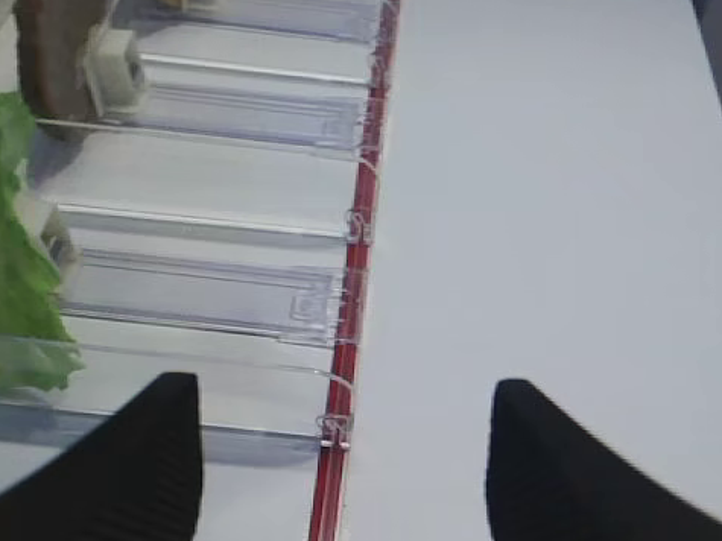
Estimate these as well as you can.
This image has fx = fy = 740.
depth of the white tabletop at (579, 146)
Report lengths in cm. 41.5
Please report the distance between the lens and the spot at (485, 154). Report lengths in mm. 407
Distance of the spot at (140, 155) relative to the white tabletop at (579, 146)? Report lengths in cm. 23.9
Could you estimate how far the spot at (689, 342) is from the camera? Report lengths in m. 0.344
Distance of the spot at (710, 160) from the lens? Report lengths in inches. 16.4
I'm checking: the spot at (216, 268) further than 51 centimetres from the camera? no
